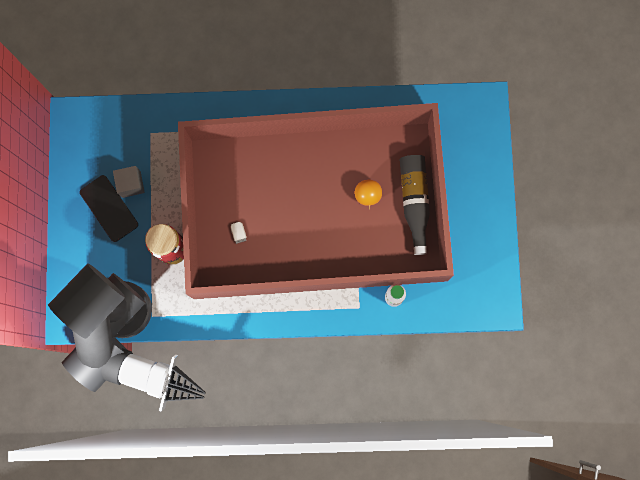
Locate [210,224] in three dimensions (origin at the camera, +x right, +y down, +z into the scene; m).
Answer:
(-0.262, -0.037, 2.166)

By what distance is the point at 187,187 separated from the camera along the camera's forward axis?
6.814 feet

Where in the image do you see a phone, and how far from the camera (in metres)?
(108, 208), 2.173 metres

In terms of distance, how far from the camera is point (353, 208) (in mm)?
2164

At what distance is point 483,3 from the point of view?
3194 millimetres

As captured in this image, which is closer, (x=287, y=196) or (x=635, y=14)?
(x=287, y=196)

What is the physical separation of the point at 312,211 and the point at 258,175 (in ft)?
0.52

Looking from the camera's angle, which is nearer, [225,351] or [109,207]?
[109,207]

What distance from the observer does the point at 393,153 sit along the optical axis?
2.18 m

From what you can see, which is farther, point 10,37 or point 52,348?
point 10,37

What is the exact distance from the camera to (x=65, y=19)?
10.563 feet

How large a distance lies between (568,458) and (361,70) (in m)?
1.48

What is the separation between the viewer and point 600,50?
315.7 cm

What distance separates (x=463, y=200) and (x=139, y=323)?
0.82 m

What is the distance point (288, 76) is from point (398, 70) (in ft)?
1.26

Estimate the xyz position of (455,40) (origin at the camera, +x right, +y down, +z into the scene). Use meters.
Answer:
(0.475, -0.700, 3.174)

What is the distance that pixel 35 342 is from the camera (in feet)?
6.77

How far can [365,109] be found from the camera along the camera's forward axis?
6.831ft
